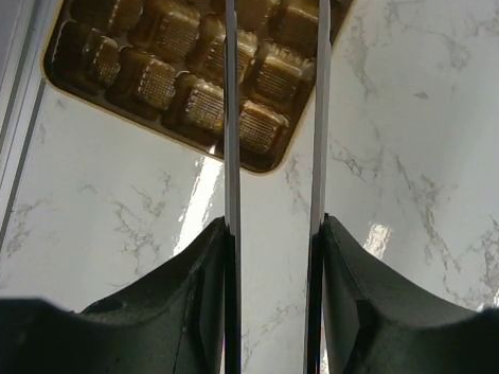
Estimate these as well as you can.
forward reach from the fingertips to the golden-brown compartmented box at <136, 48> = 17.1 cm
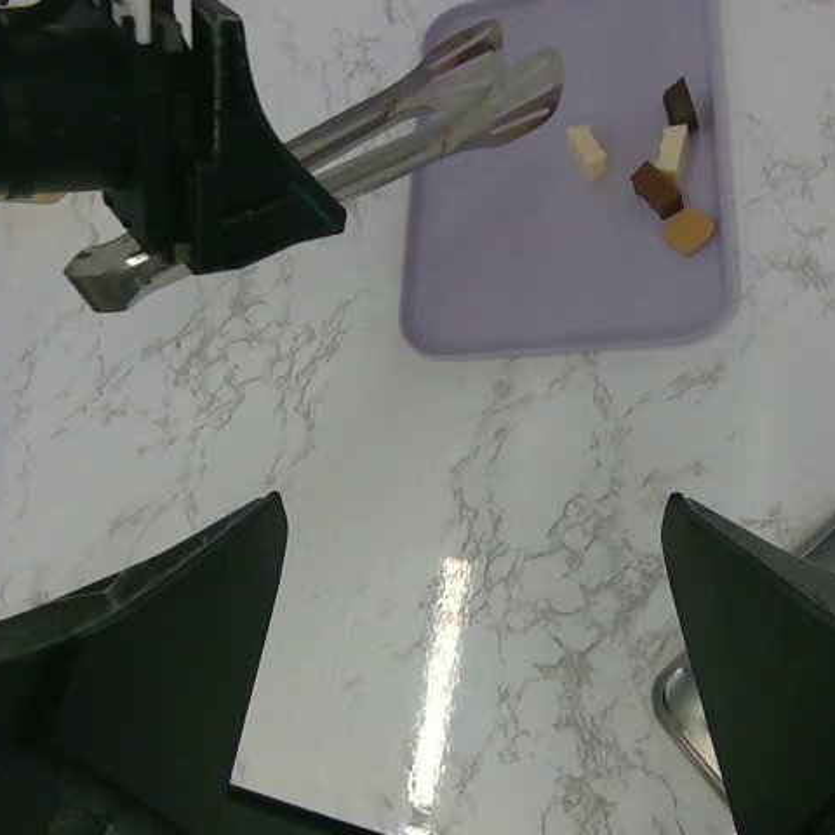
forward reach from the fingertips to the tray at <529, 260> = 31.1 cm
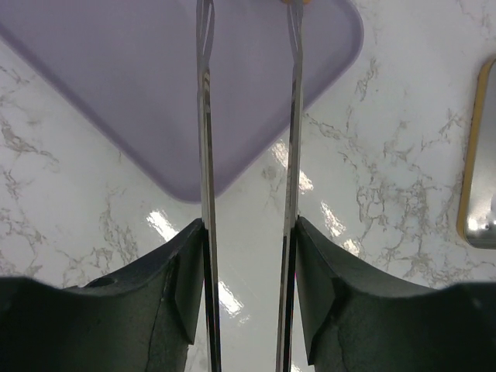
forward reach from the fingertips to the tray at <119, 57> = 15.6 cm
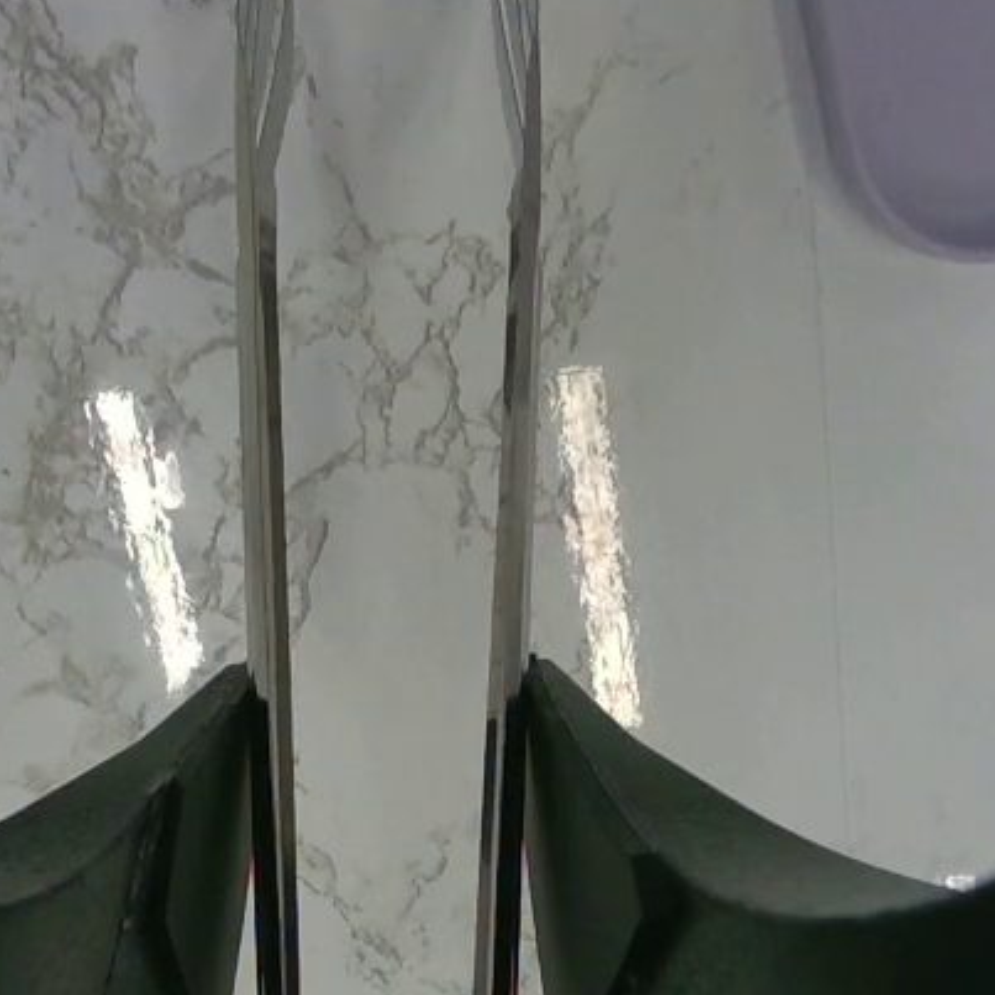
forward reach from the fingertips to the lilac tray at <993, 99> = 13.5 cm
